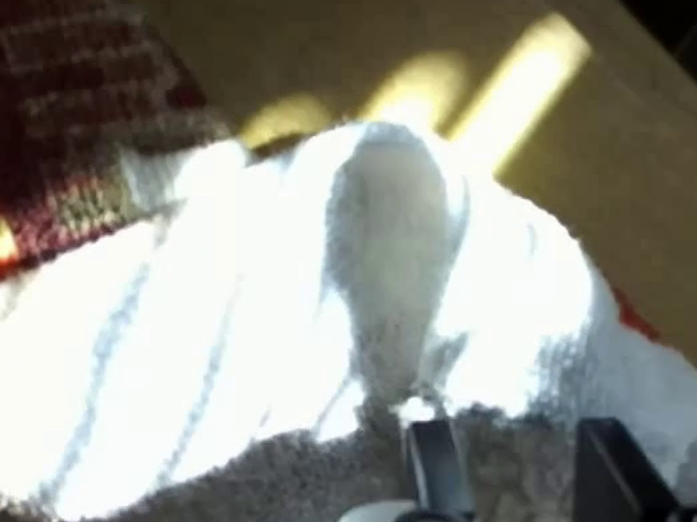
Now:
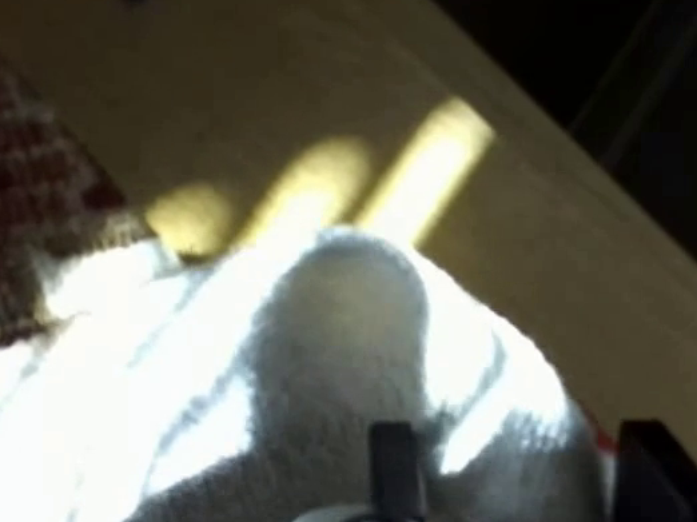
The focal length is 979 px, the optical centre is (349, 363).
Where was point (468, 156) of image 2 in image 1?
[563, 71]
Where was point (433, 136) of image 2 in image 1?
[530, 51]
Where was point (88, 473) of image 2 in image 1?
[169, 357]
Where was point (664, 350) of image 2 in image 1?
out of view
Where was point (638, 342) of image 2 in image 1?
out of view
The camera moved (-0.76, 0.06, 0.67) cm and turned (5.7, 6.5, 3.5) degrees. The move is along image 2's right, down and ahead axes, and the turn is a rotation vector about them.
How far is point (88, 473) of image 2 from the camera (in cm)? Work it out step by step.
In image 1: (169, 357)
Lens distortion: small
With the camera's turn undone = (169, 357) rotated by (-5.7, -6.5, -3.5) degrees = (53, 471)
Disparity in x = 53 - 88 = -35 px
Pixels from centre = 53 - 349 = -296 px
Depth = (focal length * move right - pixels from centre * move ahead) / disparity = (979 * (-0.76) - (-296) * 0.67) / (-35) = (-744.04 - (-198.32)) / (-35) = -545.72 / (-35) = 15.6 cm
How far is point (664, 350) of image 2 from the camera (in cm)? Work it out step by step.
In image 1: out of view, so can't triangulate
Depth by eye ~ 21.5 cm
